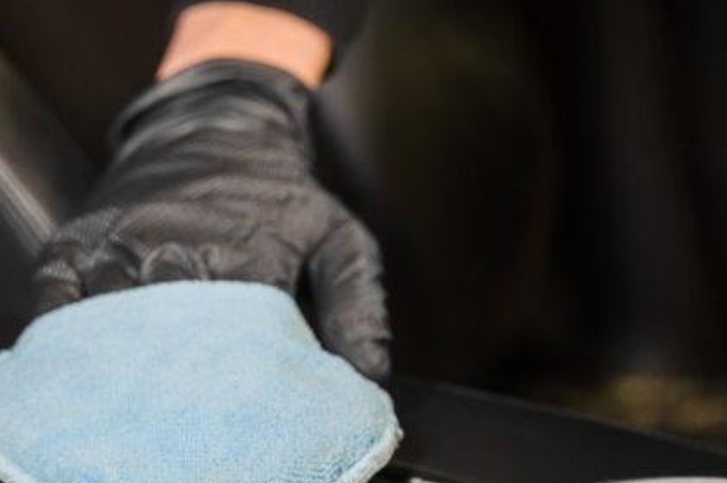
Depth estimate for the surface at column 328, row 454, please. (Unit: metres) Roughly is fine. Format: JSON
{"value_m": 0.71}
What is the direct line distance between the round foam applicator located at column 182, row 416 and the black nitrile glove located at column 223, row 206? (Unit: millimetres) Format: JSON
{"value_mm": 160}
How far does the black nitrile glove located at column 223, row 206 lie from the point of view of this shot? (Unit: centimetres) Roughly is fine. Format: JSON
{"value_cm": 85}
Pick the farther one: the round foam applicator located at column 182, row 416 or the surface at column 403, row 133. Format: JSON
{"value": "surface at column 403, row 133"}
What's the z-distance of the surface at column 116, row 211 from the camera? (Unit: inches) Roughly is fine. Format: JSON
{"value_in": 33}
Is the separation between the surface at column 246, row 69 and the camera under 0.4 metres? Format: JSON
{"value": false}
